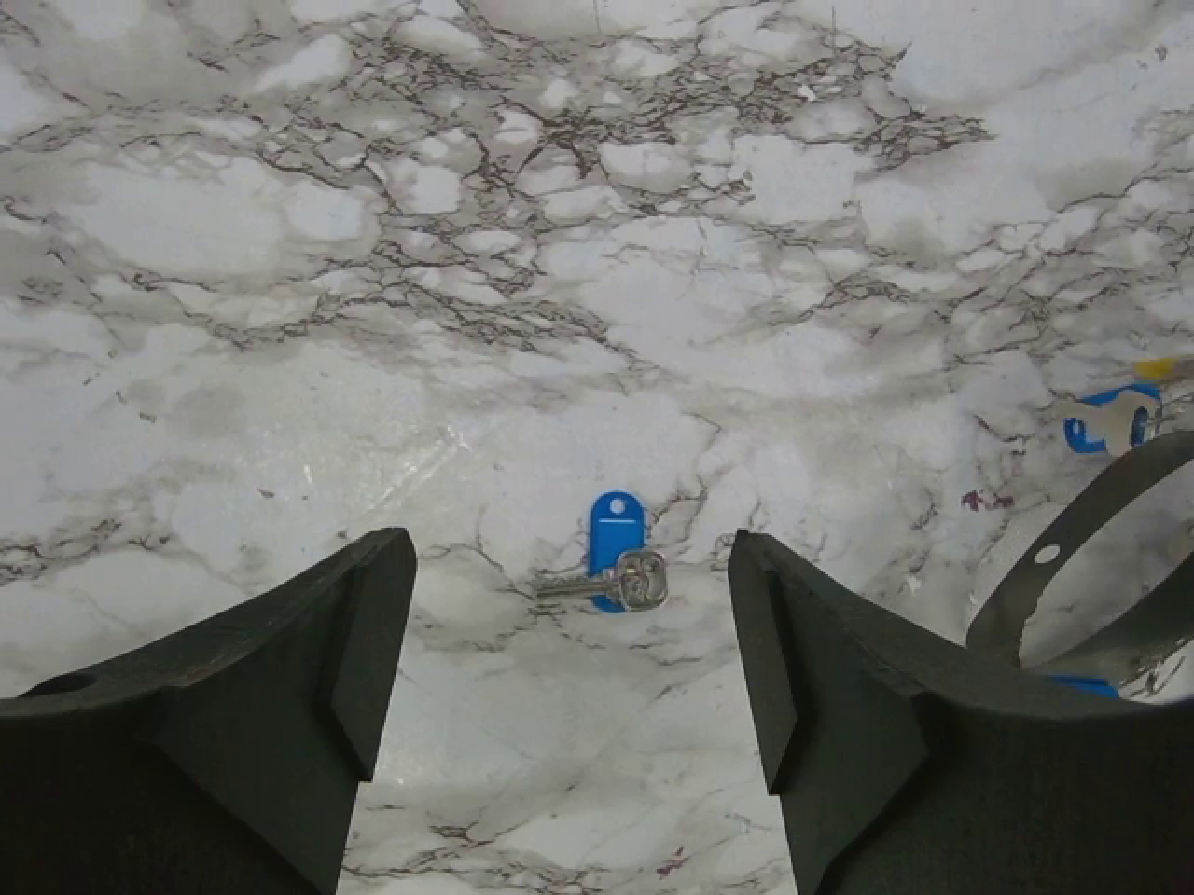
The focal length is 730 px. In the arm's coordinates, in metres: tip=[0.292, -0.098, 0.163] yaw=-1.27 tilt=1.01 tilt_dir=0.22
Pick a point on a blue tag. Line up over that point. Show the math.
Blue tag: pixel (616, 521)
Spot straight below the gripper: (540, 550)
Error right in the image: about 0.031 m
Error up in the image: about 0.011 m
Image right, in the arm's axes = (cos(yaw), sin(yaw)) = (cos(-1.27), sin(-1.27)) = (0.296, -0.955)
Image up, in the arm's axes = (-sin(yaw), cos(yaw)) = (0.955, 0.296)
Move = error right * image right + error up * image up = 0.031 * (0.296, -0.955) + 0.011 * (0.955, 0.296) = (0.020, -0.026) m
New position = tip + move = (0.292, -0.098) + (0.020, -0.026) = (0.312, -0.124) m
Length of the move = sqrt(0.020^2 + (-0.026)^2) = 0.033 m
Lined up to begin with (within 0.02 m)? 0.033 >= 0.02, so no
